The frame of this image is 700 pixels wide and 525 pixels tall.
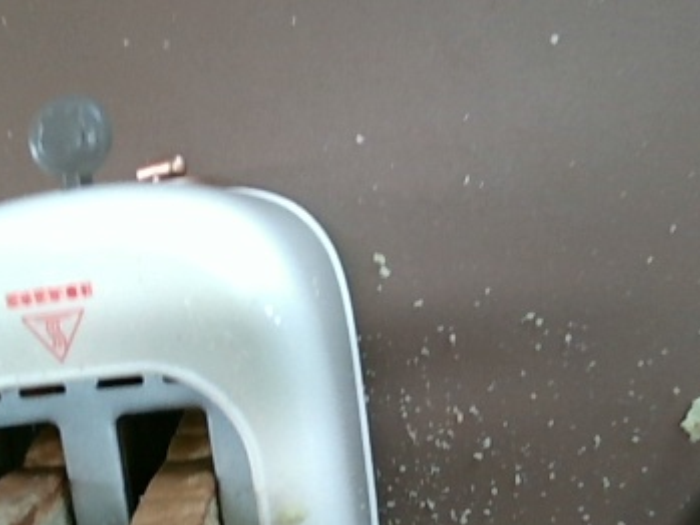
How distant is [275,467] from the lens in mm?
198

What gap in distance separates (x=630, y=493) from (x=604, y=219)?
12.4cm

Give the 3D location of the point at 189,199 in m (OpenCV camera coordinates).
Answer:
(-0.043, -0.017, 0.205)

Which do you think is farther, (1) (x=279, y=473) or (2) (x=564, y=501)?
(2) (x=564, y=501)

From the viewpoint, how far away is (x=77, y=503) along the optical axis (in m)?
0.205

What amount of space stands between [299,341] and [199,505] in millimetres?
49

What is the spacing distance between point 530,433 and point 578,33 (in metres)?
0.178

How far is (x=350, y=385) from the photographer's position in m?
0.247

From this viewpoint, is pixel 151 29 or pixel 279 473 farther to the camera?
pixel 151 29

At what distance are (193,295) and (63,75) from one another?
20.8 cm

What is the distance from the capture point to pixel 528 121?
0.353 m

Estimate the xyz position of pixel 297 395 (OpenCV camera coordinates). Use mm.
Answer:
(-14, 35, 201)

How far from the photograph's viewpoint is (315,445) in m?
0.203

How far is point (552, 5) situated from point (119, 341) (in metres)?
0.250

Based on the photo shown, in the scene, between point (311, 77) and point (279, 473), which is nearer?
point (279, 473)

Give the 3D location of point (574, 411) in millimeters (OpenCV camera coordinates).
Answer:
(100, 68, 358)

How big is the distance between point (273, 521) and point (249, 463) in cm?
1.6

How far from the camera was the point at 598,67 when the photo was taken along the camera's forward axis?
0.351 meters

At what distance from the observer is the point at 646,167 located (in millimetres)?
353

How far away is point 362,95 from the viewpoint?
1.160ft

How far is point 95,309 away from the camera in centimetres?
19.6
